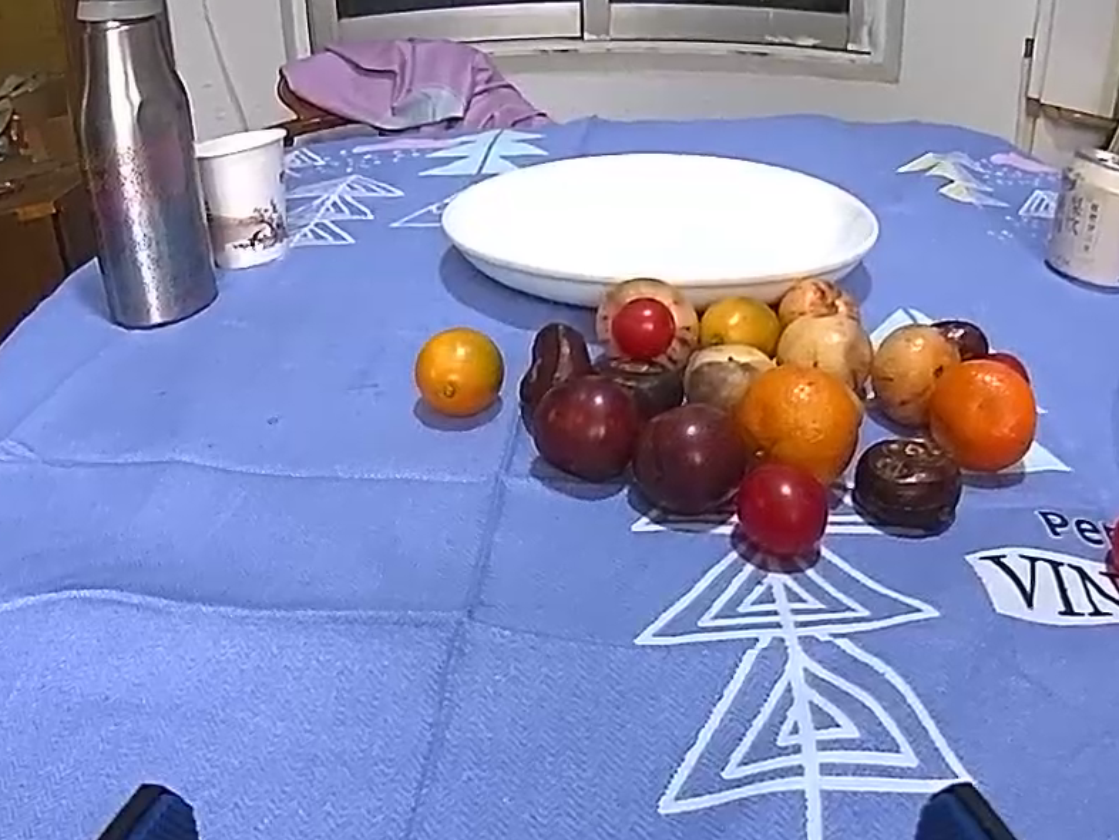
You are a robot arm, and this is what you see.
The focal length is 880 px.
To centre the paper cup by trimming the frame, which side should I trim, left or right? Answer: right
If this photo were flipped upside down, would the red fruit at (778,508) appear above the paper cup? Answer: yes
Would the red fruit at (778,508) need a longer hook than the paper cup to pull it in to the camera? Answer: no
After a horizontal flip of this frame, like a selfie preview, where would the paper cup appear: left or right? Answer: right
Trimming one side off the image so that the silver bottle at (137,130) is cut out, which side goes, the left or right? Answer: left
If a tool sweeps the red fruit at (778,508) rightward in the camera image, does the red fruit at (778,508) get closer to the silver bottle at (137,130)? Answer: no
